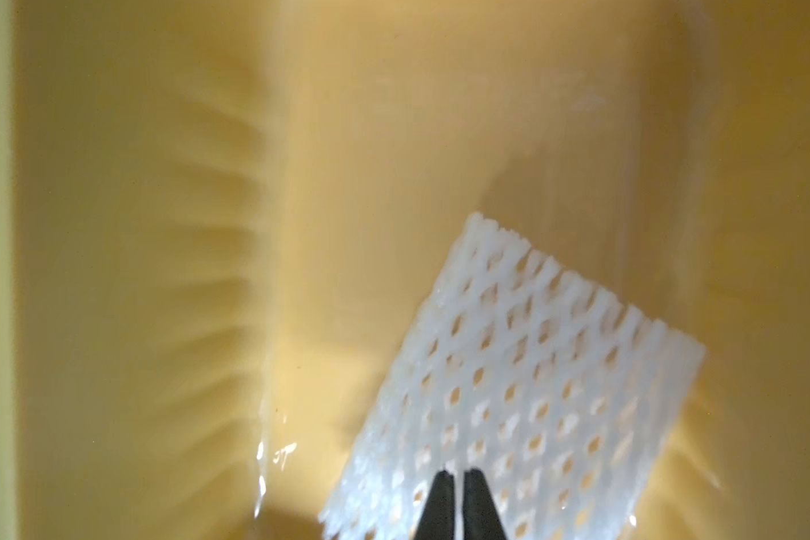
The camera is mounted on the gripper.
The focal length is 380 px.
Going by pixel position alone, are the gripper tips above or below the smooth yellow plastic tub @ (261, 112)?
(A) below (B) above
A
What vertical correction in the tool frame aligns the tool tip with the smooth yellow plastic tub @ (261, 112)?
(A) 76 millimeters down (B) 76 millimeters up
B
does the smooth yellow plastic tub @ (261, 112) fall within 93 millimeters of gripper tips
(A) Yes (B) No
B
